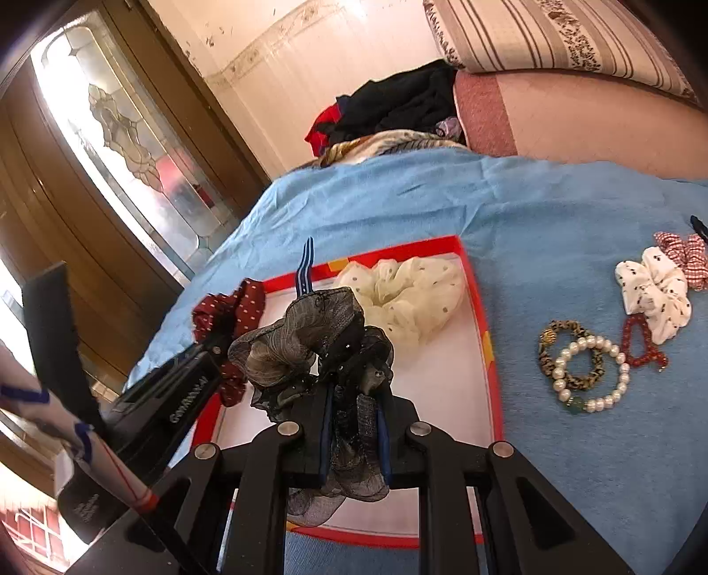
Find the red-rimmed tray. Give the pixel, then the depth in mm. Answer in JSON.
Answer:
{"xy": [480, 319], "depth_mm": 191}

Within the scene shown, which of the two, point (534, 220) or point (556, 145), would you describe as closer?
point (534, 220)

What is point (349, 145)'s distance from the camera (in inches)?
22.79

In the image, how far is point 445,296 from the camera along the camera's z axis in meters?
0.216

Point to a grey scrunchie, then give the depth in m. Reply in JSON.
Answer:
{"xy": [310, 341], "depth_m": 0.110}

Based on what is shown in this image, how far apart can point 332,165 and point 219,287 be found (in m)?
0.382

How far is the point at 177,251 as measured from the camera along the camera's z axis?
0.823 m

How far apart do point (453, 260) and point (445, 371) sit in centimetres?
11.5

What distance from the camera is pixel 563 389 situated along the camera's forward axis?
0.140 metres

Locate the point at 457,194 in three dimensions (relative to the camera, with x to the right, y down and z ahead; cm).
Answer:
(15.8, -16.3, 35.3)

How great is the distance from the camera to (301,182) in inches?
22.93

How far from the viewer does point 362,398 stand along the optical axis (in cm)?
9.8

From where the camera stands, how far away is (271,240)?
49.9cm

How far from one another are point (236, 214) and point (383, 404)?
1.096 metres

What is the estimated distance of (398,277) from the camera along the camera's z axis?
0.244 m

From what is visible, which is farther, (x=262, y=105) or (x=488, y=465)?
(x=262, y=105)

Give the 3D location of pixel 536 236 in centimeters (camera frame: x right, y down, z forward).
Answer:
(20.6, -7.6, 24.1)

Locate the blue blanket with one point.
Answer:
[575, 208]

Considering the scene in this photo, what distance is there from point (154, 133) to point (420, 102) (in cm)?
89.5

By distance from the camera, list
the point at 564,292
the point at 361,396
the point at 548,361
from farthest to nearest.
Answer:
the point at 564,292
the point at 548,361
the point at 361,396

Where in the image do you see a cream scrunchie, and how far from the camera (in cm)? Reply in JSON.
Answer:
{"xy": [407, 297], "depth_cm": 22.1}
